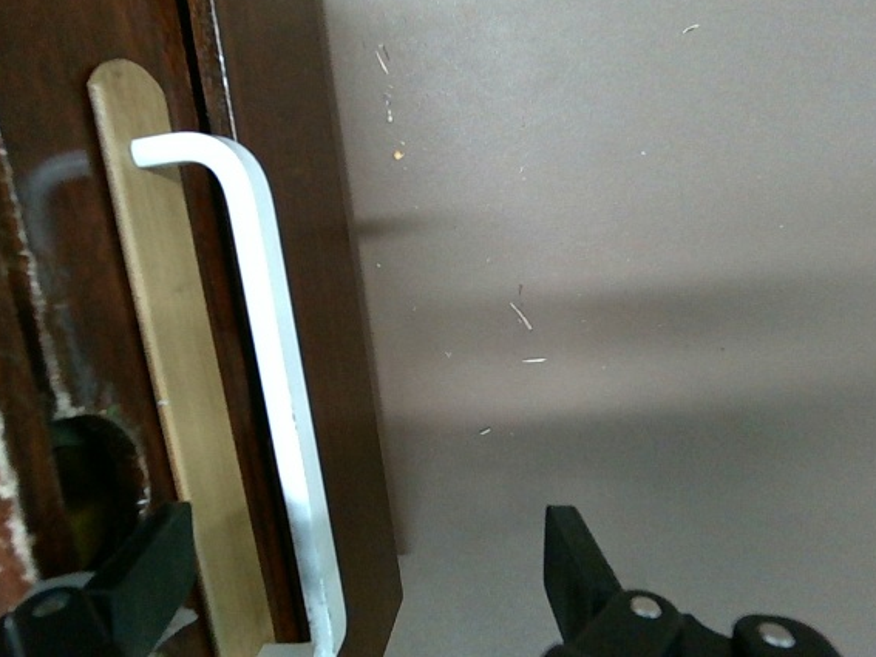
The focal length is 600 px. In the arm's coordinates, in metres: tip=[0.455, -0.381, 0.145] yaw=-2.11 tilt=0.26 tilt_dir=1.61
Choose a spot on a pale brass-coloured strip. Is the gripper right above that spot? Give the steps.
Pale brass-coloured strip: at (173, 364)
Going straight down, the gripper lands at: (451, 346)
Offset right in the image ≈ -0.051 m
Offset up in the image ≈ 0.046 m, ignoring height (the point only appears below the landing spot because of the viewpoint)
Image right, in the arm's axes = (cos(yaw), sin(yaw)) = (cos(-2.11), sin(-2.11)) = (-0.513, -0.858)
Image up, in the arm's axes = (-sin(yaw), cos(yaw)) = (0.858, -0.513)
Move = offset right × image right + offset up × image up = -0.051 × (-0.513, -0.858) + 0.046 × (0.858, -0.513) = (0.066, 0.020) m
Target = tip + move = (0.455, -0.381) + (0.066, 0.020) = (0.521, -0.361) m
Length of the move = √(0.066² + 0.020²) = 0.069 m
Lined up (within 0.02 m)? 0.069 ≥ 0.02, so no
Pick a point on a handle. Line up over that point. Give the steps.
Handle: at (271, 364)
Going straight down, the gripper lands at: (451, 346)
Offset right in the image ≈ -0.024 m
Offset up in the image ≈ 0.045 m, ignoring height (the point only appears below the landing spot because of the viewpoint)
Image right, in the arm's axes = (cos(yaw), sin(yaw)) = (cos(-2.11), sin(-2.11)) = (-0.513, -0.858)
Image up, in the arm's axes = (-sin(yaw), cos(yaw)) = (0.858, -0.513)
Move = offset right × image right + offset up × image up = -0.024 × (-0.513, -0.858) + 0.045 × (0.858, -0.513) = (0.051, -0.002) m
Target = tip + move = (0.455, -0.381) + (0.051, -0.002) = (0.506, -0.383) m
Length of the move = √(0.051² + (-0.002)²) = 0.051 m
Lined up to begin with (within 0.02 m)? 0.051 ≥ 0.02, so no
